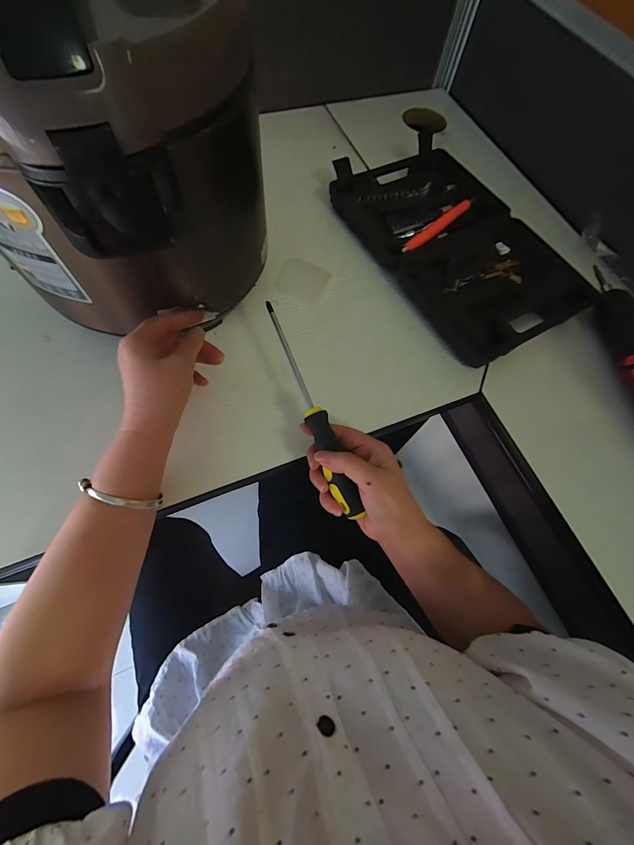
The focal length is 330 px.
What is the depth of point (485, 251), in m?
0.433
